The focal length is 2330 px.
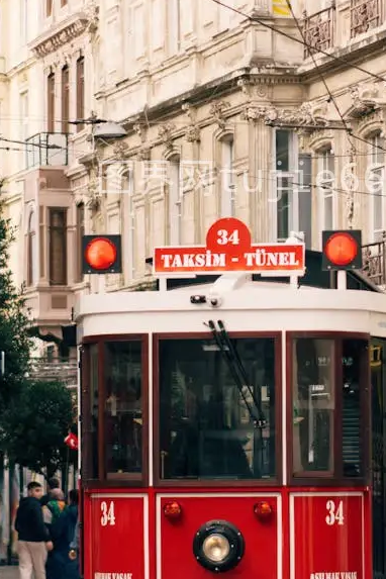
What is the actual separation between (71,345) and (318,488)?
7.66 ft

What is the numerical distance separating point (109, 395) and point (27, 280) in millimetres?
44483

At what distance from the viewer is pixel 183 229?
4654 cm

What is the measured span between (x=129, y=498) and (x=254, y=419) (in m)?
1.01

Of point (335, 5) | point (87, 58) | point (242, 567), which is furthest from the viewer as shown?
point (87, 58)

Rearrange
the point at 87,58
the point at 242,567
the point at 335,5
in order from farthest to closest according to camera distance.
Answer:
the point at 87,58 → the point at 335,5 → the point at 242,567

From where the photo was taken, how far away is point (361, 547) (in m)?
15.8

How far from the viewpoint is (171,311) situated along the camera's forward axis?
1595 centimetres

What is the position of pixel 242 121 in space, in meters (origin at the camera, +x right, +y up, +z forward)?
(0.90, 3.07, 42.58)

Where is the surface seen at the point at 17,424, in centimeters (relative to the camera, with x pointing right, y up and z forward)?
(-381, -294, 5102)

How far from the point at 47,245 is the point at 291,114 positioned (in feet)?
54.5

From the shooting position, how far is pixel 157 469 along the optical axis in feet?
52.0

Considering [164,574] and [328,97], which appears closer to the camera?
[164,574]

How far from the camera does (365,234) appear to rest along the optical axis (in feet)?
128

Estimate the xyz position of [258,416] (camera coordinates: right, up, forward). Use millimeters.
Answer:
(439, -856, 15717)

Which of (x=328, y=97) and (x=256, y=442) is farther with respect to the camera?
(x=328, y=97)

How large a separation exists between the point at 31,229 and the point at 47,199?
2681 mm

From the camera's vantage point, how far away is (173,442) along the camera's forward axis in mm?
15849

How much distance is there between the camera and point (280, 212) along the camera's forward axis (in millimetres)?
42268

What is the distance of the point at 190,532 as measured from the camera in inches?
617

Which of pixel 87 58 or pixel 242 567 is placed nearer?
pixel 242 567

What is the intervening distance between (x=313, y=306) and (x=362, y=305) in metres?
0.40

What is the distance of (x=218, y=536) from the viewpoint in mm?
15525
